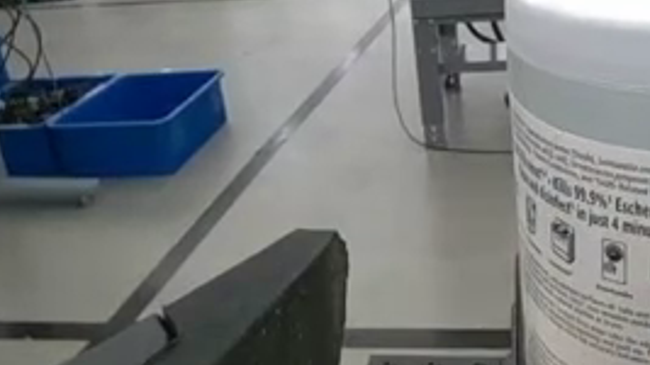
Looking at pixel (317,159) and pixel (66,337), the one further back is pixel (317,159).
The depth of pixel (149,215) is 2.48 m.
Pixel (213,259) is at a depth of 2.18 m.
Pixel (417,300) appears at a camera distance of 1.84 m.
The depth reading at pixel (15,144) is 2.78 m.
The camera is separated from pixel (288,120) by 2.93 m.
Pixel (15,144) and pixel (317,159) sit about 0.99 m from each other.
